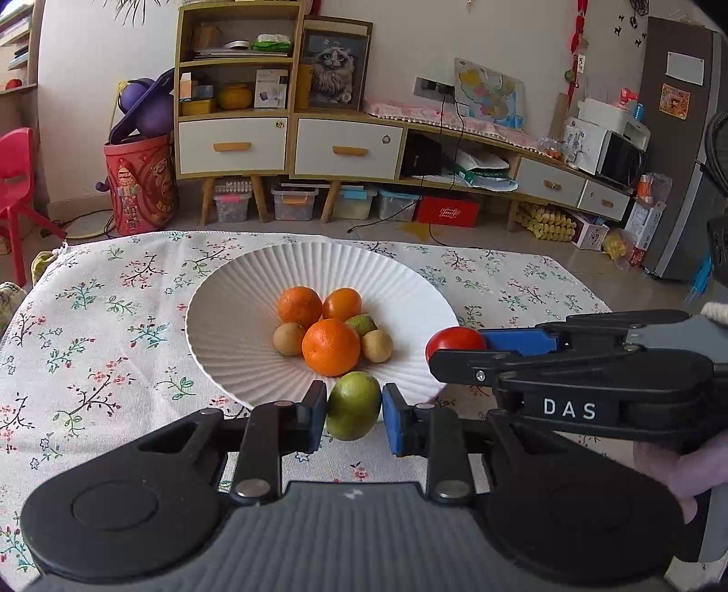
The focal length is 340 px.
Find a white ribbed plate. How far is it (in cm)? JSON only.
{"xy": [227, 291], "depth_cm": 27.1}
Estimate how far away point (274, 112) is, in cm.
93.0
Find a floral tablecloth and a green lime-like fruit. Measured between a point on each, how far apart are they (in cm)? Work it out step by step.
Floral tablecloth: at (91, 328), depth ≈ 24.5 cm
Green lime-like fruit: at (354, 405), depth ≈ 13.8 cm
Offset in the image plane ≈ 24.4 cm
Depth offset = 24.5 - 13.8 = 10.7 cm
Total distance = sqrt(offset in the image plane^2 + depth offset^2) = sqrt(24.4^2 + 10.7^2) = 26.6 cm
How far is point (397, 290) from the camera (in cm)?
31.4
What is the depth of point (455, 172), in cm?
124.9
